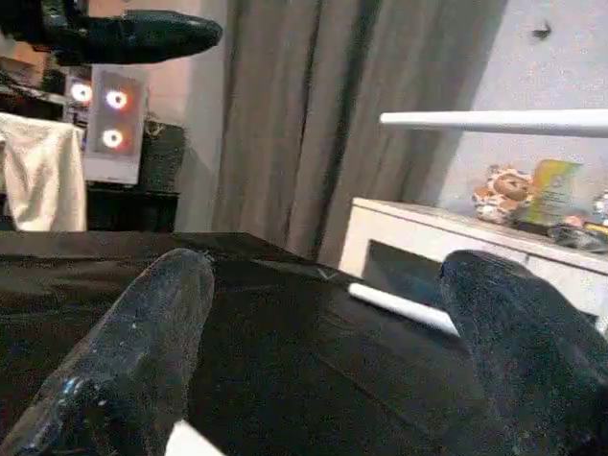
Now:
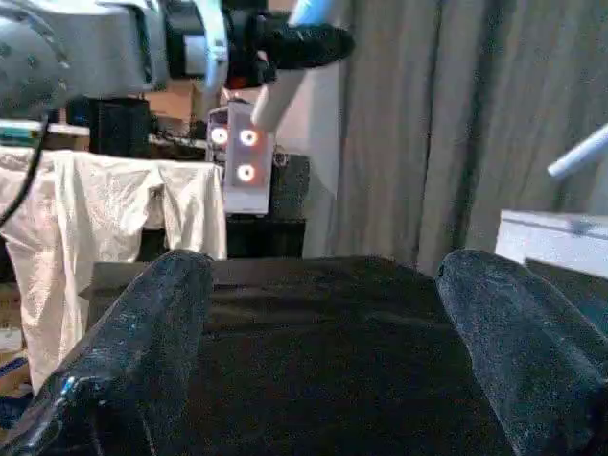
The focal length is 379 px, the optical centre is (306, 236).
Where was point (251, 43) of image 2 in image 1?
moved
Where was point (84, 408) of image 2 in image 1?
on the gripper
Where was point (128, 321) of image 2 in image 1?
on the gripper
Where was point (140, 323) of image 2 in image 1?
on the gripper
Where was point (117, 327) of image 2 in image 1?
on the gripper
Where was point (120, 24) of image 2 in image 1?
out of view
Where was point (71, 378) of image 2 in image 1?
on the gripper
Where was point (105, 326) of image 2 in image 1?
on the gripper
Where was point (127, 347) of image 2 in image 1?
on the gripper
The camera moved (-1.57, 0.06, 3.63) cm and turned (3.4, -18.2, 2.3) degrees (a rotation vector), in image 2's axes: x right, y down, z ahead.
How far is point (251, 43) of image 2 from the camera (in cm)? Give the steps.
In image 1: it moved, so can't triangulate
Estimated depth ~ 27.2 cm
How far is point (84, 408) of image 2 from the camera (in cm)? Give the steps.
In image 1: it moves with the camera, so can't triangulate
Estimated depth ~ 5.3 cm
